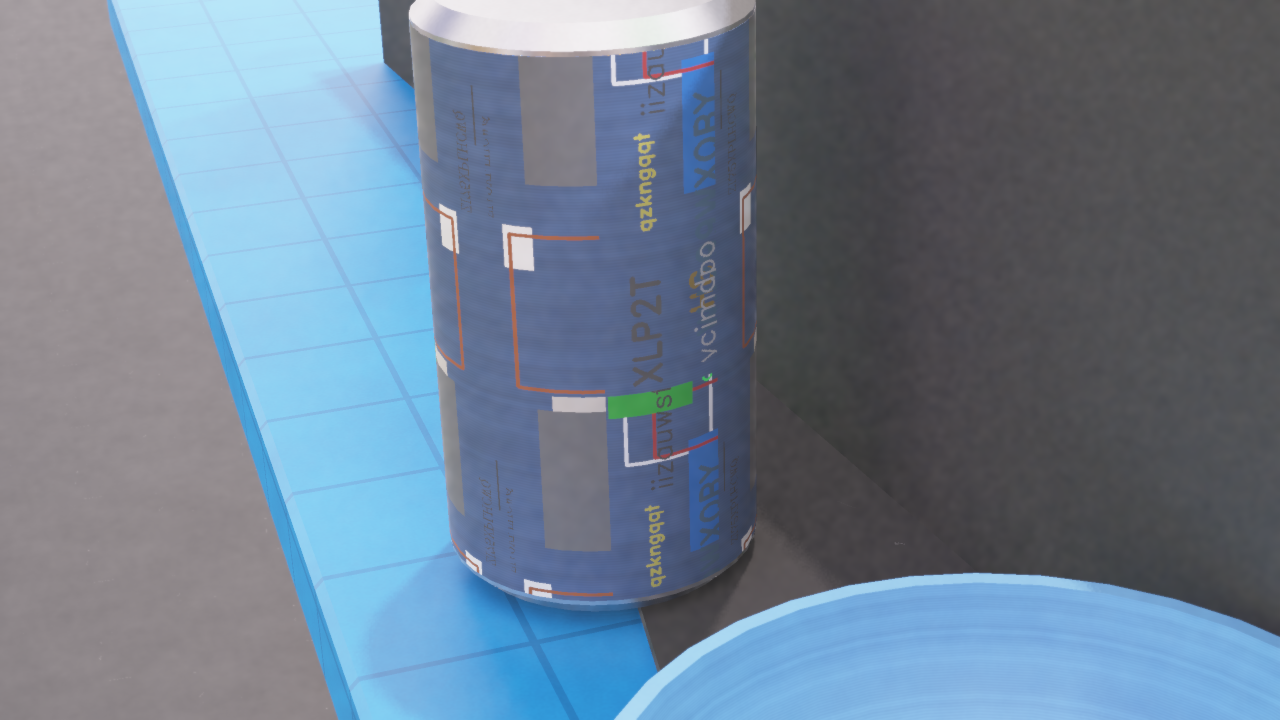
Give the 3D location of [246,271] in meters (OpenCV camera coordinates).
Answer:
(-0.117, -0.026, 0.566)

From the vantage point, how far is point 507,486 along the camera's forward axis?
0.375 metres

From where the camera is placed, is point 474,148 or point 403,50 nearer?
point 474,148

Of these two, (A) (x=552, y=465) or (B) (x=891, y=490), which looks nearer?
(A) (x=552, y=465)

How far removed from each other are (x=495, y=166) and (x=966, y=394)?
0.360 feet

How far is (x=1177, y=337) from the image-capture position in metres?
0.318

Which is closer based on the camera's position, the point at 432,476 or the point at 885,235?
the point at 885,235

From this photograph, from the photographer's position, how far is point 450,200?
14.07 inches

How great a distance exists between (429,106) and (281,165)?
31.1 cm

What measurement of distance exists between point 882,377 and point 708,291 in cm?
7.2

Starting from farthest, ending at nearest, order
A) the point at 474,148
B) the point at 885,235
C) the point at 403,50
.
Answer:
the point at 403,50 → the point at 885,235 → the point at 474,148

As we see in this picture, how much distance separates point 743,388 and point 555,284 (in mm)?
51

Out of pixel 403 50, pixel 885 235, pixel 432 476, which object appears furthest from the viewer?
pixel 403 50

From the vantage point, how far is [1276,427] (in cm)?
29.9

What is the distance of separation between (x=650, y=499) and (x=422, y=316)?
176 millimetres

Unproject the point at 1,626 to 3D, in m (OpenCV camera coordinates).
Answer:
(-0.689, 0.288, 2.052)

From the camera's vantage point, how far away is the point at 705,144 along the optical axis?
1.146 ft

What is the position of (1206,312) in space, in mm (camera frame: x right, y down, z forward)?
(92, -8, 310)

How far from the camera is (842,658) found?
31.7cm

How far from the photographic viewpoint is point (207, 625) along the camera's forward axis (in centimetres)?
204.2

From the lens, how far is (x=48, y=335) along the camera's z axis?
2754 mm

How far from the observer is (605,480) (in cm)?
36.9

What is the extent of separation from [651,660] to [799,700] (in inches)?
2.59
